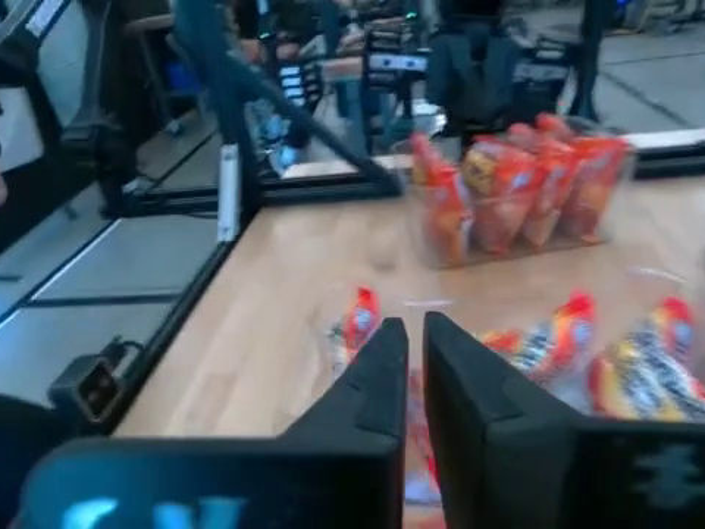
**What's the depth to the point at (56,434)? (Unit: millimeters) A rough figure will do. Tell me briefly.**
The point at (56,434) appears at a camera distance of 421mm.

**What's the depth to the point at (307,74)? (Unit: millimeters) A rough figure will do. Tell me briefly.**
The point at (307,74) appears at a camera distance of 2229mm.

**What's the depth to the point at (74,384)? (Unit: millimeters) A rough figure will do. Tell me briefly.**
The point at (74,384) appears at a camera distance of 387mm.

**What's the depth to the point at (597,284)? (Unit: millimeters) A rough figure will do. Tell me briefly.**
The point at (597,284) appears at a camera distance of 490mm.

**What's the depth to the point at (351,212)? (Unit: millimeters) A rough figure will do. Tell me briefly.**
The point at (351,212) appears at a camera distance of 728mm.

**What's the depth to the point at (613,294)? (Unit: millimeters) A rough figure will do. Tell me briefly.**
The point at (613,294) appears at a camera distance of 472mm.

